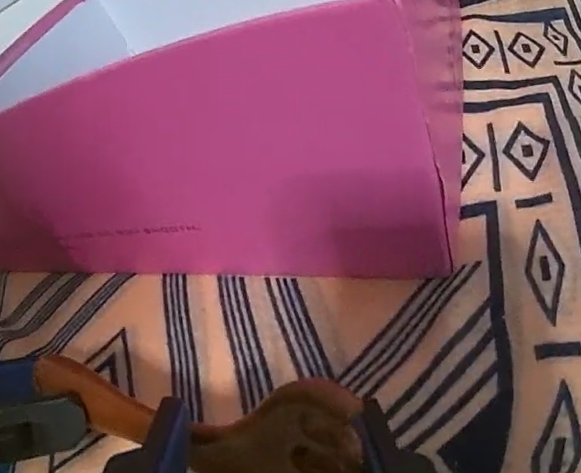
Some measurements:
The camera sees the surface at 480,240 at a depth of 17.8 cm.
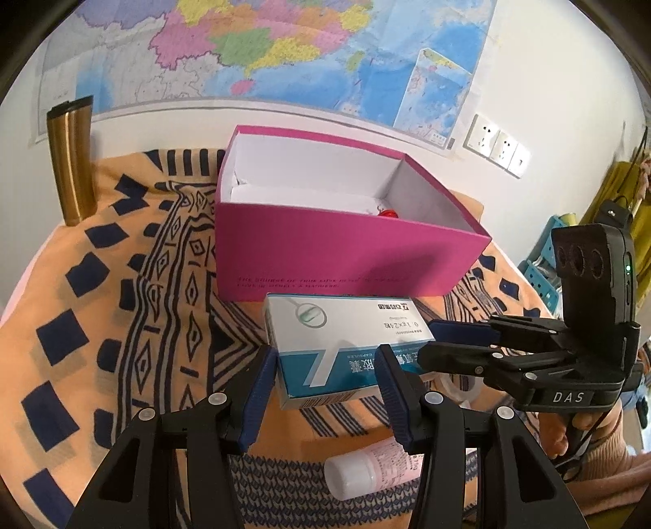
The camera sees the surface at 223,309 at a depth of 21.8 cm.
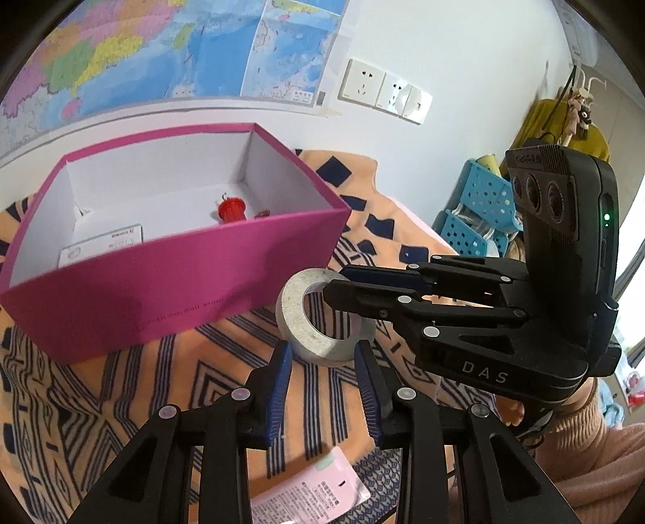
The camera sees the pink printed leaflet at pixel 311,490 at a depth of 12.0 cm.
